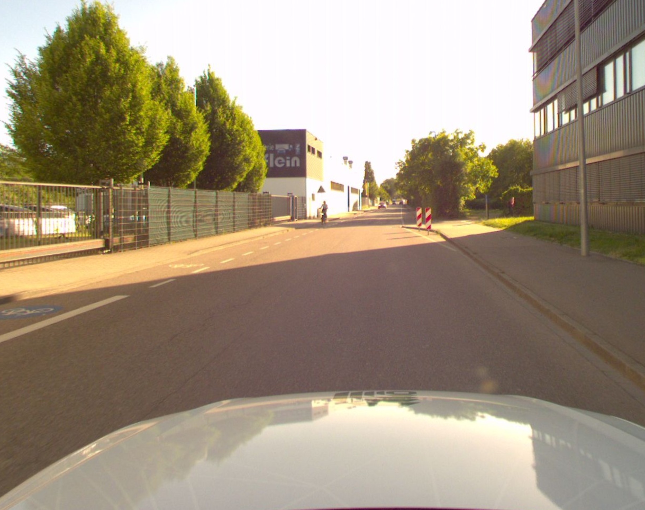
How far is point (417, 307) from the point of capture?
7545mm

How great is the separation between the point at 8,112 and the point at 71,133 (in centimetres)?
234

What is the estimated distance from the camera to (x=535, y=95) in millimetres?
26942

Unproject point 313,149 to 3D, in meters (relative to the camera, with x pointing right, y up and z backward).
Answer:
(-0.77, 10.57, -51.21)

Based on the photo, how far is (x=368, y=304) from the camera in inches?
310

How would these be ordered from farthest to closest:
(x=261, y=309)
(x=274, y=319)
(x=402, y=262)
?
(x=402, y=262) > (x=261, y=309) > (x=274, y=319)

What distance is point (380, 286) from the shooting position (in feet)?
31.5

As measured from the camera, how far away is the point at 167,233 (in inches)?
777

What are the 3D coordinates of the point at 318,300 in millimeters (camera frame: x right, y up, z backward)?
(-27, -691, -8434)

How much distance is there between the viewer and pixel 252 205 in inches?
1189

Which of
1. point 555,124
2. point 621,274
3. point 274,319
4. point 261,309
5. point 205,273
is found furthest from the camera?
point 555,124

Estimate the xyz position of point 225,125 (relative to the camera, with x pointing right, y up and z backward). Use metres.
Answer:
(-4.85, 6.51, -25.99)

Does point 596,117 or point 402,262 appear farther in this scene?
point 596,117

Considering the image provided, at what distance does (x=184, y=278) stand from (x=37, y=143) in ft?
25.8

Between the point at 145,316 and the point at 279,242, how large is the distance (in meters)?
13.7

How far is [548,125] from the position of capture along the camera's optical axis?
24.9 metres

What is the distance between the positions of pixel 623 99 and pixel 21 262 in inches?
713

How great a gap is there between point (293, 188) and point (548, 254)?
1400 inches

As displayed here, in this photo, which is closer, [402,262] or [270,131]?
[402,262]

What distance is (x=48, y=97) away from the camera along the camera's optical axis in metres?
15.3

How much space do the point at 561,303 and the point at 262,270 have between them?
7.07 meters

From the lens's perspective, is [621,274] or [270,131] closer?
[621,274]

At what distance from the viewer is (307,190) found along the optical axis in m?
47.5
